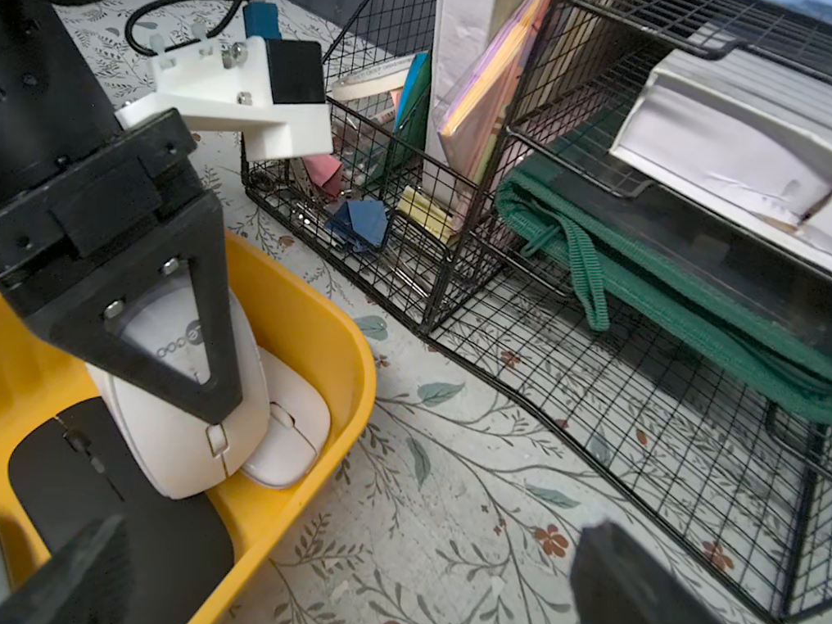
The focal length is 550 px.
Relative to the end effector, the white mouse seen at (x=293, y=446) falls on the left.
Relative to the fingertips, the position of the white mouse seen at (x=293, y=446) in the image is higher.
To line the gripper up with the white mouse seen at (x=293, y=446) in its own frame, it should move 1.3 inches left and 4.4 inches down.
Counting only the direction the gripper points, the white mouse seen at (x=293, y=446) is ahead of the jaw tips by 5.2 inches.
